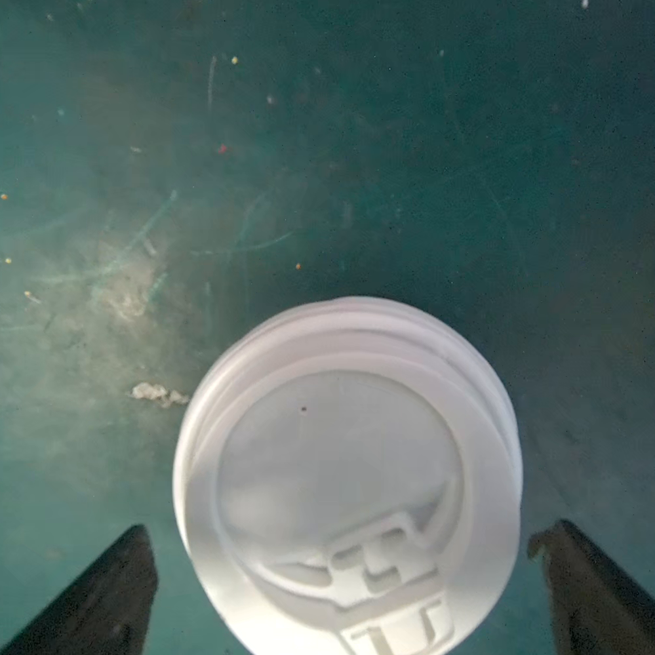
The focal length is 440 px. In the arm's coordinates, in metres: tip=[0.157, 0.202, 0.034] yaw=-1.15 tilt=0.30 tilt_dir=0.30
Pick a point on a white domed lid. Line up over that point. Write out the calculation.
White domed lid: pixel (349, 495)
Going straight down, the gripper lands at: (340, 556)
Error right in the picture ~ 0.002 m
Error up in the picture ~ 0.012 m
Picture right, in the arm's axes = (cos(yaw), sin(yaw)) = (cos(-1.15), sin(-1.15)) = (0.408, -0.913)
Picture up, in the arm's axes = (-sin(yaw), cos(yaw)) = (0.913, 0.408)
Move = error right * picture right + error up * picture up = 0.002 * (0.408, -0.913) + 0.012 * (0.913, 0.408) = (0.012, 0.003) m
Target = tip + move = (0.157, 0.202) + (0.012, 0.003) = (0.169, 0.205) m
Length of the move = sqrt(0.012**2 + 0.003**2) = 0.012 m
Already lined up (within 0.02 m)? 0.012 < 0.02, so yes
